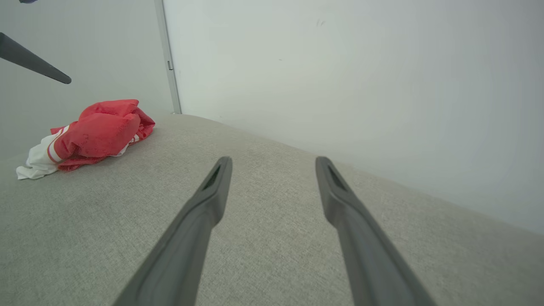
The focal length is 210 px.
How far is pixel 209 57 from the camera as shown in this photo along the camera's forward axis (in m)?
0.731

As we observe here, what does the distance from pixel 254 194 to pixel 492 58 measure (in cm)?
46.4

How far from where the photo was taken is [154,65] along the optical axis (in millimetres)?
815

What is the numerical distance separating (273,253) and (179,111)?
3.032ft

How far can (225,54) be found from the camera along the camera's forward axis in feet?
2.248

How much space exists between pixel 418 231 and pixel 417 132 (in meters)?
0.281

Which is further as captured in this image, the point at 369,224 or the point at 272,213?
the point at 272,213

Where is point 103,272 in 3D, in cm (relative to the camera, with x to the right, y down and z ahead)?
(-15.5, 11.2, 18.3)

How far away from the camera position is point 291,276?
0.185 meters

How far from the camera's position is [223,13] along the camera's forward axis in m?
0.632

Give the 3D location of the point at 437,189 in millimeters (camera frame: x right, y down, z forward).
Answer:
(376, 87, 452)

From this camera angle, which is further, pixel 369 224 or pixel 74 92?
pixel 74 92

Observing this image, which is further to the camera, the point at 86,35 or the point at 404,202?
the point at 86,35

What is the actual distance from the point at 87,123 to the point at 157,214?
0.228 meters

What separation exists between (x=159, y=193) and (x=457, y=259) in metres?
0.357

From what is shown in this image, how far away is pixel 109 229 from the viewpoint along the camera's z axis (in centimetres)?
22.3

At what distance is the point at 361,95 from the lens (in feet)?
1.578

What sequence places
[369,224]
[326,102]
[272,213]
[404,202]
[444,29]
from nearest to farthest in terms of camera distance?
[369,224] → [272,213] → [404,202] → [444,29] → [326,102]

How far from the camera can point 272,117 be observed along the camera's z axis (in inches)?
26.02

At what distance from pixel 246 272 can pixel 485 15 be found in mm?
530

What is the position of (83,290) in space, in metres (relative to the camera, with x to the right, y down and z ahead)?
(-0.164, 0.122, 0.170)

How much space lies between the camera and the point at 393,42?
412 millimetres

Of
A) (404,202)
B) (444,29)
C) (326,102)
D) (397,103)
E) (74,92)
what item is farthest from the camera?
(74,92)
